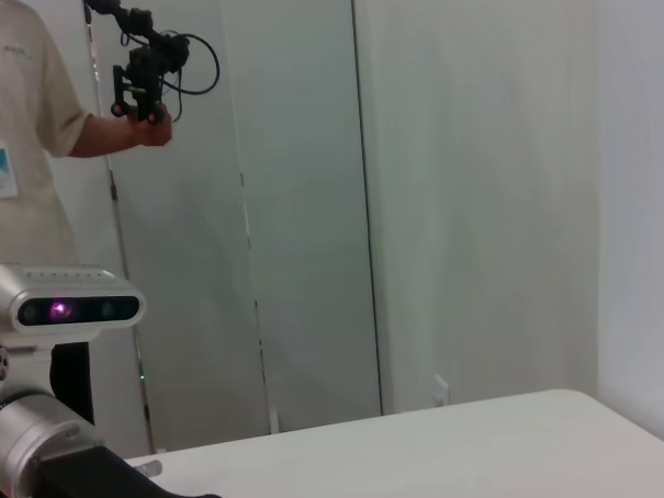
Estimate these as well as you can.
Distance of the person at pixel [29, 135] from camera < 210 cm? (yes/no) Yes.
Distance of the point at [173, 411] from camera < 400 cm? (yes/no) Yes.
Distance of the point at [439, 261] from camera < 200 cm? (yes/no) Yes.
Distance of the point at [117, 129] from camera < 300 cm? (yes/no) Yes.
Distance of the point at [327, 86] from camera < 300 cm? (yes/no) Yes.
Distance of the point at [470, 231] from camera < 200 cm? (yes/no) Yes.
